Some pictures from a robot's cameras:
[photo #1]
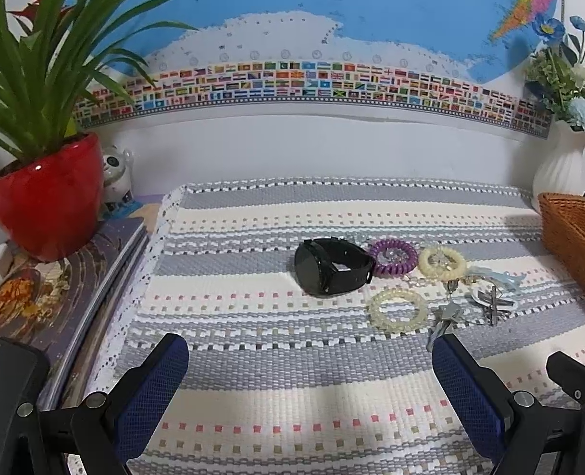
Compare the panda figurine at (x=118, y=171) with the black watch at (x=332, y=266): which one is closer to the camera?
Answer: the black watch
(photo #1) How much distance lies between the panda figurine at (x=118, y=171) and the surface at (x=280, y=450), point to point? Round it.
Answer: 41 cm
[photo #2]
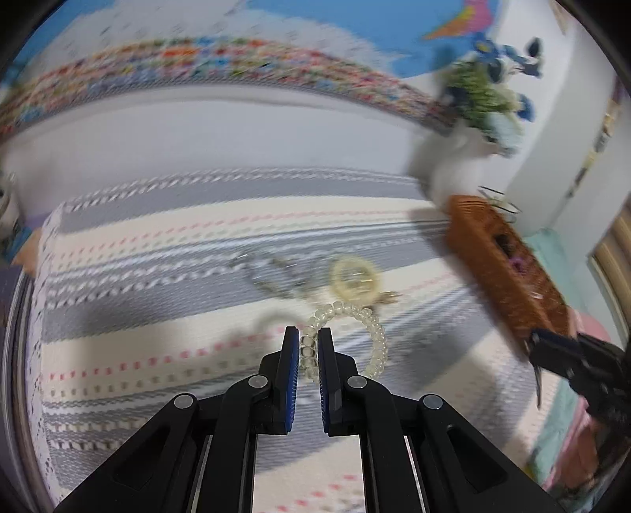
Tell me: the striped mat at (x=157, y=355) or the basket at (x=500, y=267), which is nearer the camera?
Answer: the striped mat
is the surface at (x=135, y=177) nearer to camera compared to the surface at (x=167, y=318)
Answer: no
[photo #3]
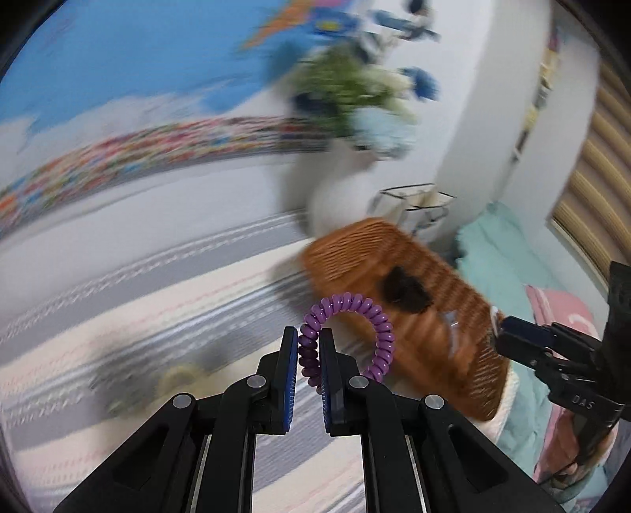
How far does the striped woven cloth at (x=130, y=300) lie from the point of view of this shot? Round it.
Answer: 24 cm
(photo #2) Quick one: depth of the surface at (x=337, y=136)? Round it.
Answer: 31 cm
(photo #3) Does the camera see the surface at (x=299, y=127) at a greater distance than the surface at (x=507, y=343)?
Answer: yes
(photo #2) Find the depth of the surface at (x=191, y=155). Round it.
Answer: 25 cm
